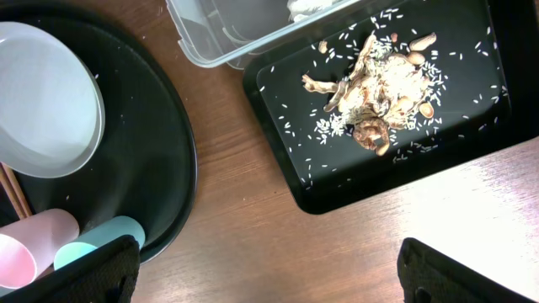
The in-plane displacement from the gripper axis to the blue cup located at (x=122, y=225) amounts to 8 in to the left and 7 in down.
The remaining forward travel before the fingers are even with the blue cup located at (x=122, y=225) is 8 in.
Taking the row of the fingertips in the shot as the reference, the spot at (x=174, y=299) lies below it.
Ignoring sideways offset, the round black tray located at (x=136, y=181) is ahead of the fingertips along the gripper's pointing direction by 10 in.
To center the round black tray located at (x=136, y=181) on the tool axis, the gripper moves 7 in to the left and 5 in down.
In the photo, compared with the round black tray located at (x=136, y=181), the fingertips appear lower.
